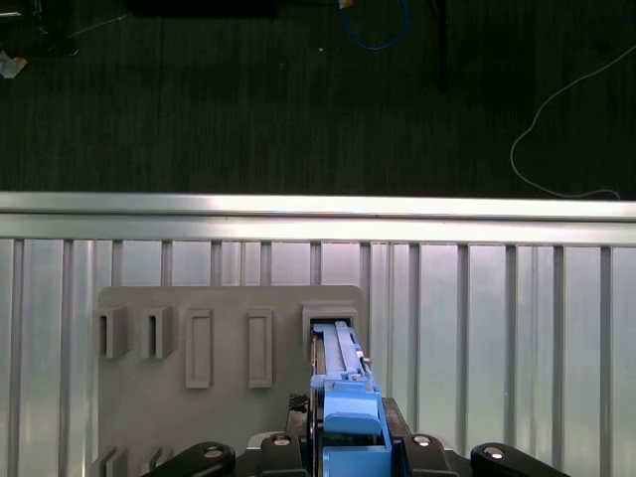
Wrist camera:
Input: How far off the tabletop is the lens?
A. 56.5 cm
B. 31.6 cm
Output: B. 31.6 cm
